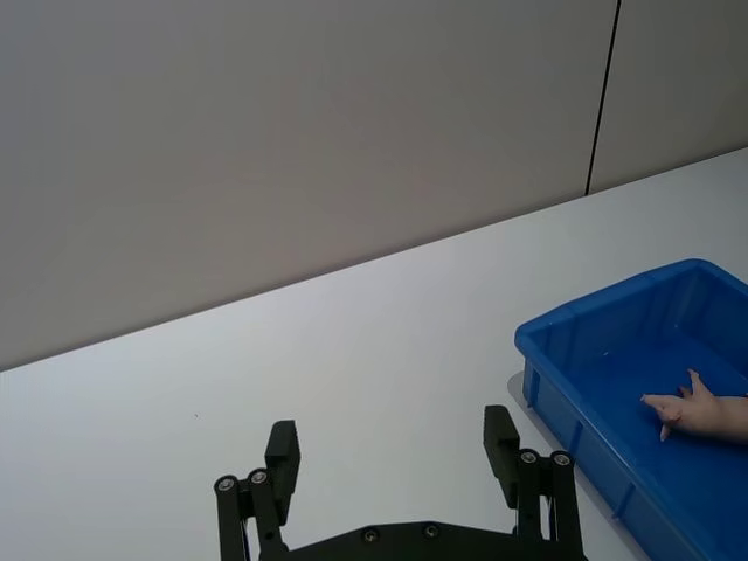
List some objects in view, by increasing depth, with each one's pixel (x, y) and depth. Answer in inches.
- pink toy pig: [698, 411]; 12.1 in
- blue plastic bin: [590, 360]; 14.8 in

